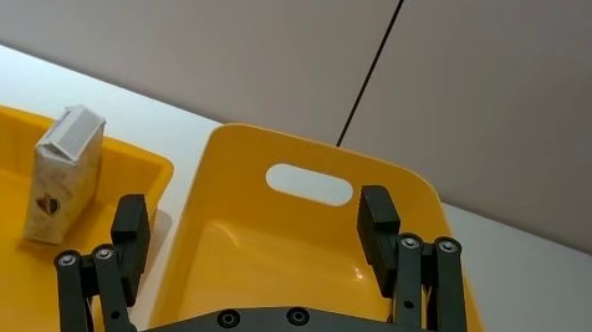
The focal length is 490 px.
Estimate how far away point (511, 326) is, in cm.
47.7
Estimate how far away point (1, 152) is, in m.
0.461
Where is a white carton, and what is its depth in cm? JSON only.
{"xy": [67, 151], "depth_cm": 36.0}
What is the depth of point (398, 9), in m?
0.520
